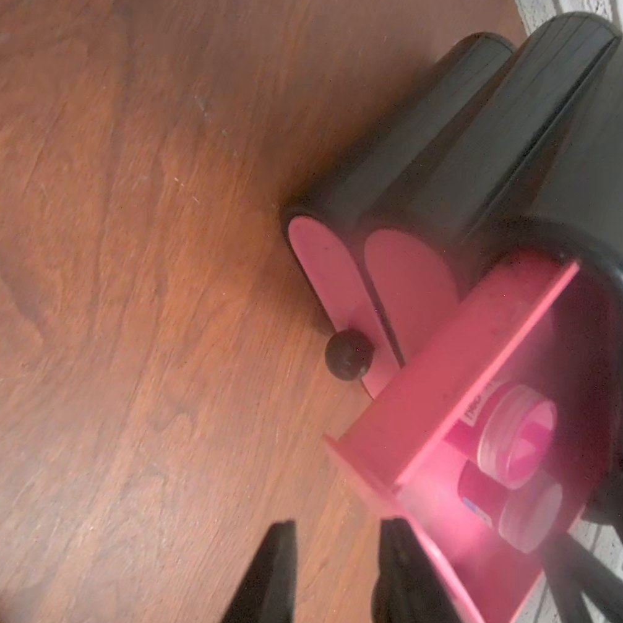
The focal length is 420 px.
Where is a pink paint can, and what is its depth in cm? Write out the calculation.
Position in the image: (502, 434)
Edges: (479, 468), (535, 391)
Apparent span = sqrt((535 - 479)^2 + (468 - 391)^2) = 95 px
Physical span: about 3.3 cm
Distance from the camera = focal length * physical span / apparent span = 420 * 3.3 / 95 = 14.6 cm
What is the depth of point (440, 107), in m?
0.246
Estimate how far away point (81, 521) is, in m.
0.203
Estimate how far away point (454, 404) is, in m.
0.118
